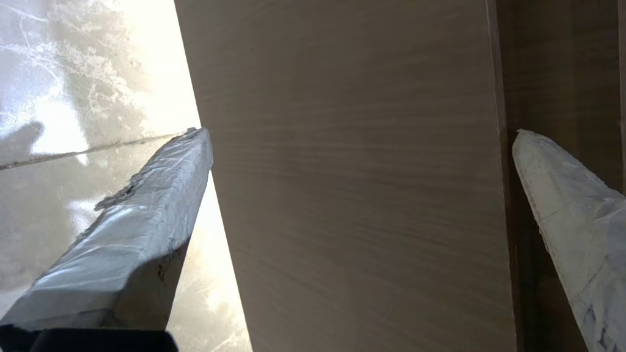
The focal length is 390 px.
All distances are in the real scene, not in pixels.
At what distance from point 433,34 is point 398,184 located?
6.2 cm

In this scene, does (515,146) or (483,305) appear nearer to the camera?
(515,146)

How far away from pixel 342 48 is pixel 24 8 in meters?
0.43

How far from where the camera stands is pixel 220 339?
0.57 m

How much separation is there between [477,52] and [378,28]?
4.4 centimetres

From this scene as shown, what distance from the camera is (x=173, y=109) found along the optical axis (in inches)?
20.59

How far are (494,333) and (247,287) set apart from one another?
233mm

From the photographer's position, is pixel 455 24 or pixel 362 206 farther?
pixel 362 206

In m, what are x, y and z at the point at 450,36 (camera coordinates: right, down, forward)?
(0.046, -0.046, 0.129)

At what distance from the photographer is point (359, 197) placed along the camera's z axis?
19.0 centimetres

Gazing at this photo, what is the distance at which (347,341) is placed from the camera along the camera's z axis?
0.763 feet

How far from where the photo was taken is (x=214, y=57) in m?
0.28

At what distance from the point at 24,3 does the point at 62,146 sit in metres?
0.15

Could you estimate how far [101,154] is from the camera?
480 mm

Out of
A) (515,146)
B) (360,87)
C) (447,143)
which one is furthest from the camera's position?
(360,87)

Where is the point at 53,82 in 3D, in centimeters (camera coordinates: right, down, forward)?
(-28.5, -10.3, 44.9)

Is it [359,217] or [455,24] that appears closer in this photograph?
[455,24]

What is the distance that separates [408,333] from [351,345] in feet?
0.18

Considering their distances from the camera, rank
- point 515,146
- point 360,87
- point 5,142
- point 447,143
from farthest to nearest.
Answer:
point 5,142 → point 360,87 → point 447,143 → point 515,146

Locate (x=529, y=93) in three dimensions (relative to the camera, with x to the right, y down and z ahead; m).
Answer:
(0.065, -0.025, 0.115)

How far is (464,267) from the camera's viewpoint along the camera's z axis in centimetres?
14.8

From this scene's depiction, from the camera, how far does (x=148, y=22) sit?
0.50 m

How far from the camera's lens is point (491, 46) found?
0.12m
